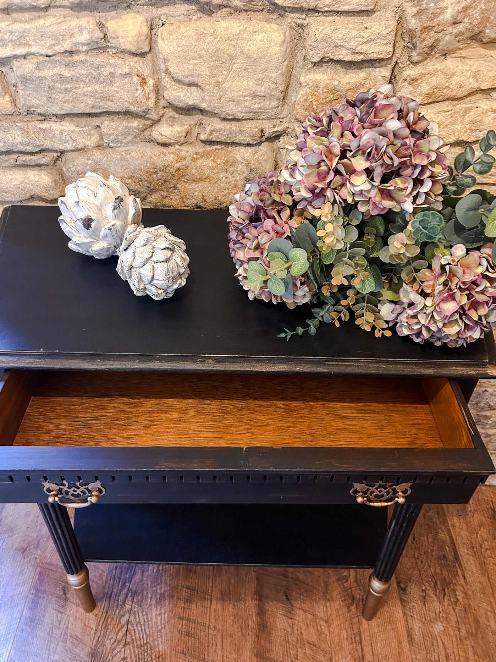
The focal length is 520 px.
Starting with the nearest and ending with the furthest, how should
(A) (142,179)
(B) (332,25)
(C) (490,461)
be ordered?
1. (C) (490,461)
2. (B) (332,25)
3. (A) (142,179)

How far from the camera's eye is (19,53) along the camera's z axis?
1.05 metres

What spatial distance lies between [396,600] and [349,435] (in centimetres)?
61

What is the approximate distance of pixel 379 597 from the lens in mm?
1192

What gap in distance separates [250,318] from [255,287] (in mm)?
75

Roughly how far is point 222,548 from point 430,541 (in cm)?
63

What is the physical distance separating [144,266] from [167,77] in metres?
0.45

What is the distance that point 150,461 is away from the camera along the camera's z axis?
82 cm

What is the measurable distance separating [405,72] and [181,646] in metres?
1.37

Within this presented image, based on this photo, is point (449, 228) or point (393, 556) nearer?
point (449, 228)

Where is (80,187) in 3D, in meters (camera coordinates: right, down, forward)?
(-0.31, -0.27, 0.97)

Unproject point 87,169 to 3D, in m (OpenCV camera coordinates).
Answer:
(-0.37, -0.38, 1.21)

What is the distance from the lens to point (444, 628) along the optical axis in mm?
1270

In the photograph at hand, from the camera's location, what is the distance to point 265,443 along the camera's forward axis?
3.18 feet

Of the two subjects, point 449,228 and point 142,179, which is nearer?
point 449,228

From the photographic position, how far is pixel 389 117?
2.59 feet

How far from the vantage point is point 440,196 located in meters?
0.87

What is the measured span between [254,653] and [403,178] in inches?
43.3

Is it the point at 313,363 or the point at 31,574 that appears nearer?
the point at 313,363

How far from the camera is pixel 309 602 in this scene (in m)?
1.30

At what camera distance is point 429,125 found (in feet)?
2.71

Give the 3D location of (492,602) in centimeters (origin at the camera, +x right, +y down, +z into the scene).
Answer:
(63, 70, 132)

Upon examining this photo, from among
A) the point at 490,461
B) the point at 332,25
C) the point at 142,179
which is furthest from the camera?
the point at 142,179
